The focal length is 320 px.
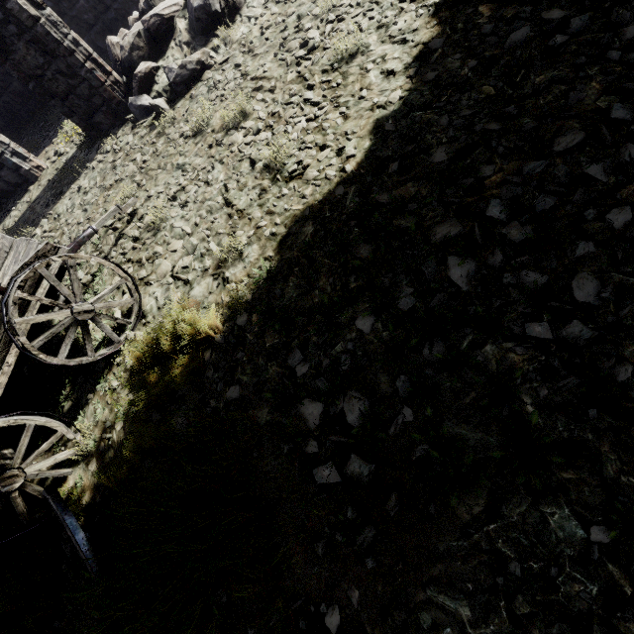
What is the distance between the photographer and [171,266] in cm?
395

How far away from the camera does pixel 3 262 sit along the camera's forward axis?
4117 millimetres

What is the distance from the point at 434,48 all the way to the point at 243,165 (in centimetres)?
247

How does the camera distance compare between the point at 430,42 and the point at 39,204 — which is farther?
the point at 39,204

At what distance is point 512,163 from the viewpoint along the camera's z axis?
2508 millimetres

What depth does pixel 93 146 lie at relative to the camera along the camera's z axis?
253 inches

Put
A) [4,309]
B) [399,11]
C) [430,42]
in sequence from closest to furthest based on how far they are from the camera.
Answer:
[4,309]
[430,42]
[399,11]

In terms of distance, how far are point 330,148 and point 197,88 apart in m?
3.59

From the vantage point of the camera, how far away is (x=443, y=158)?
279cm

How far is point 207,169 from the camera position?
434 centimetres

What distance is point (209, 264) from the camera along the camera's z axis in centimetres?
360

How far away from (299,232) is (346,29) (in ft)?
10.3

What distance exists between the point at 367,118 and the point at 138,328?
140 inches

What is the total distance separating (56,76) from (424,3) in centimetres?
617

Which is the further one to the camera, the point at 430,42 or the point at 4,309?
the point at 430,42

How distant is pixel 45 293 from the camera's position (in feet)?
11.0

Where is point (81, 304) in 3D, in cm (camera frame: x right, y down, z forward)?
(-247, -13, 333)

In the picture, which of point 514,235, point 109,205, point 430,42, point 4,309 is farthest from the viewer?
point 109,205

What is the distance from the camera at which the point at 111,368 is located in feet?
12.4

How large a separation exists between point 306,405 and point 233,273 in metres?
1.72

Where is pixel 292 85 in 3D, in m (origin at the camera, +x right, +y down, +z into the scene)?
(-0.32, -3.10, 4.24)

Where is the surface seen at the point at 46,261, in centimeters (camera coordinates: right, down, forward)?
(-266, -55, 311)

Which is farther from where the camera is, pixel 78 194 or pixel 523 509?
pixel 78 194
